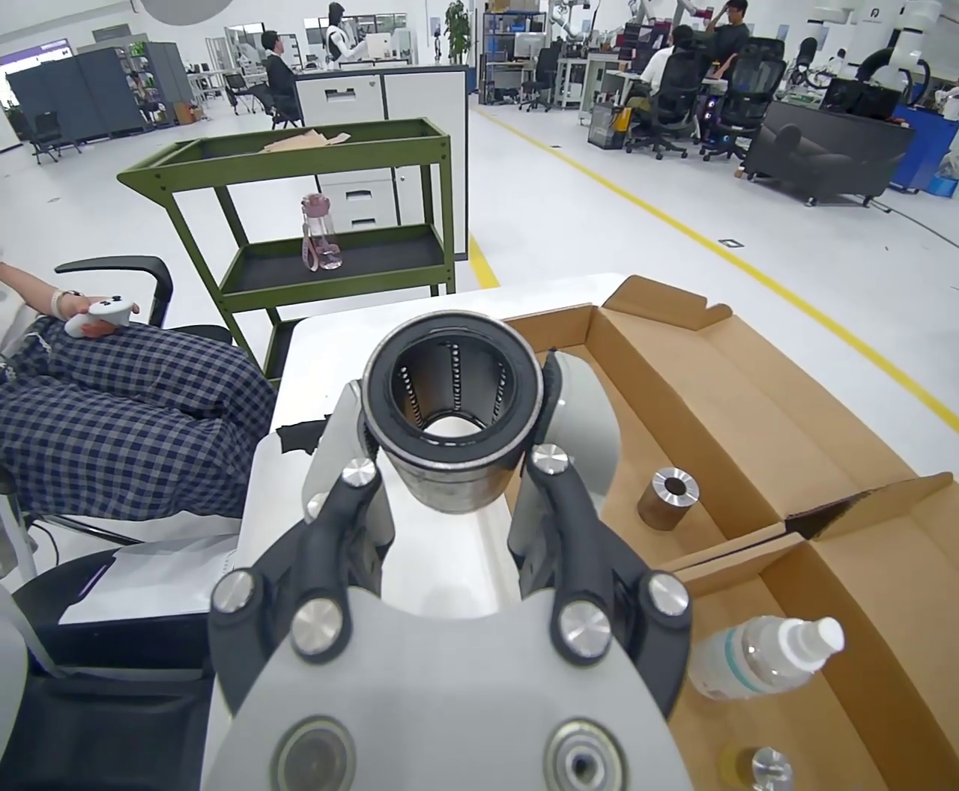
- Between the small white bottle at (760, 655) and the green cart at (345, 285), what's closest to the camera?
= small white bottle
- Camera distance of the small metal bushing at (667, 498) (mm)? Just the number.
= 299
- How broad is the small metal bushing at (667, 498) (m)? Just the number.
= 0.039
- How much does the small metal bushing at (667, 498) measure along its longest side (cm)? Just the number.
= 6.1
